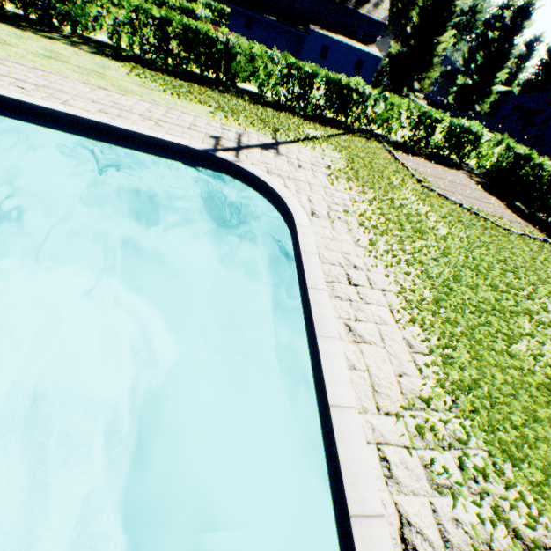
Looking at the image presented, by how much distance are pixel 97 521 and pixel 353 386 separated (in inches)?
149

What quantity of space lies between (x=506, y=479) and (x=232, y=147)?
25.6 feet

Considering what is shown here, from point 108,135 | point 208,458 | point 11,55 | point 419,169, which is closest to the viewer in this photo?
point 208,458

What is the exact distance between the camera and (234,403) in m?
5.36

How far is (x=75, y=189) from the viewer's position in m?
7.09

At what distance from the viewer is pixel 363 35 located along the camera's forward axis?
3918 cm

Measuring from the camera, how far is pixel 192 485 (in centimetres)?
424

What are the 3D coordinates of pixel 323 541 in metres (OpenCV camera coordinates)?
(0.44, 2.43, 2.58)

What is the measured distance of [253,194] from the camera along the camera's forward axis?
671 cm

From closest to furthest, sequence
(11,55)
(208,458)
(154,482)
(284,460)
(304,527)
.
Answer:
(304,527)
(284,460)
(154,482)
(208,458)
(11,55)

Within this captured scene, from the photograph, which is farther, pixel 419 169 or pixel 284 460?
pixel 419 169

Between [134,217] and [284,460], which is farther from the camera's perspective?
[134,217]

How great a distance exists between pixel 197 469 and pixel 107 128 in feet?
22.8

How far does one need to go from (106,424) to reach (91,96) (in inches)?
298

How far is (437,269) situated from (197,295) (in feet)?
18.1

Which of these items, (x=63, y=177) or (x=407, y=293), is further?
(x=63, y=177)

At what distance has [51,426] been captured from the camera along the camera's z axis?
4312mm

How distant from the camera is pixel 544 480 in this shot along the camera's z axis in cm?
287

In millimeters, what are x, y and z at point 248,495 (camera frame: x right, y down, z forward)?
(-410, 3370, 4339)

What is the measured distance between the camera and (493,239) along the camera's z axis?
770 cm

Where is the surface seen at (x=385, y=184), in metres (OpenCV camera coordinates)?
(3.38, -2.81, 8.66)

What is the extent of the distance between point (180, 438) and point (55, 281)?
4.56 metres

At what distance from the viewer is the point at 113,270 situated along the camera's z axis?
706 centimetres
